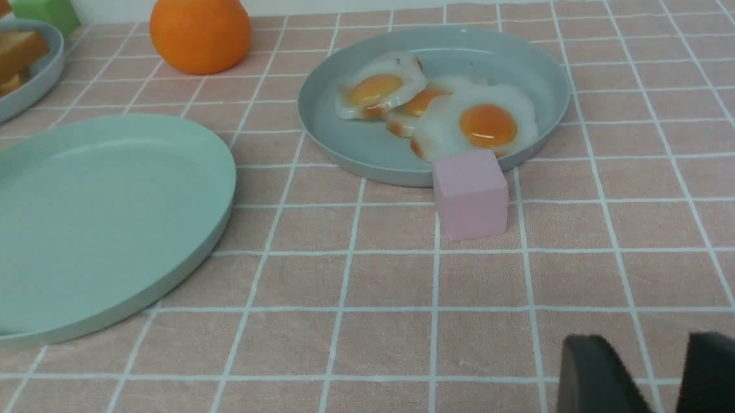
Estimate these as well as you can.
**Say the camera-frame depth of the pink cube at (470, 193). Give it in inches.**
11.8 in

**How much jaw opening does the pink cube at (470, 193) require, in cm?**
3.8 cm

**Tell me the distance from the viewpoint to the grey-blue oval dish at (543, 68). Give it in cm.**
42.5 cm

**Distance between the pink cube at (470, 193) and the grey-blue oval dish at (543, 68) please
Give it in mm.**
174 mm

